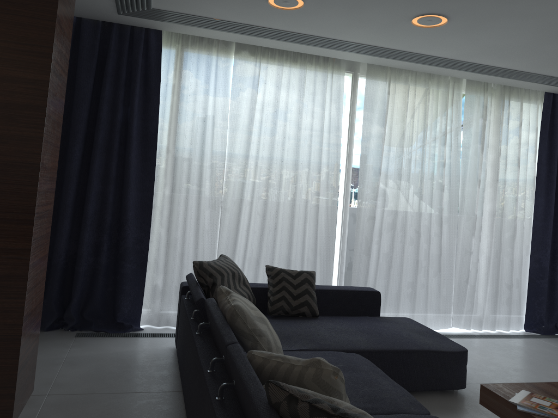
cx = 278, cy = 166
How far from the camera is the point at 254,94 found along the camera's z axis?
172 inches

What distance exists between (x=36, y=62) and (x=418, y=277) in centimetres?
387

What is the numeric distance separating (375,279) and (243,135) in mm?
1860

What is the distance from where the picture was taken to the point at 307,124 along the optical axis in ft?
15.0

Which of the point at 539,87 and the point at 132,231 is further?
the point at 539,87

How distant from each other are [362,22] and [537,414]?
266 cm

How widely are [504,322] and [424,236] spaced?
1.28 m

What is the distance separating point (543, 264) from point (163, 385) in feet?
13.5

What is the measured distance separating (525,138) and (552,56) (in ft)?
4.43

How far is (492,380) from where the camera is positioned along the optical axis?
3518mm

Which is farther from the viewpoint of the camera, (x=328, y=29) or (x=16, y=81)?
(x=328, y=29)

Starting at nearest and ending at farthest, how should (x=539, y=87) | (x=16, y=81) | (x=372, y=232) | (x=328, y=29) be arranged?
(x=16, y=81) → (x=328, y=29) → (x=372, y=232) → (x=539, y=87)

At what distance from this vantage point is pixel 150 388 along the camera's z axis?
291 cm

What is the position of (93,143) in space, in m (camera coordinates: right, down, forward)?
(-1.53, -0.19, 3.97)

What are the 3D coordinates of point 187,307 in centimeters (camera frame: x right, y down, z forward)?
(-60, 93, 317)

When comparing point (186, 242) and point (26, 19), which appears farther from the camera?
point (186, 242)

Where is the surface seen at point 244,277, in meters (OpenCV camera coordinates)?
(-0.25, 0.82, 3.53)

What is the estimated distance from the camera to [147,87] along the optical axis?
4.13 meters

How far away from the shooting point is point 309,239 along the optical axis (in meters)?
4.54

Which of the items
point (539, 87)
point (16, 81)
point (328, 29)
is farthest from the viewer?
point (539, 87)

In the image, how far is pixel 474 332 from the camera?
191 inches

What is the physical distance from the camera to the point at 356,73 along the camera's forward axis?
4.78 meters

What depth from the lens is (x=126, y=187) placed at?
158 inches
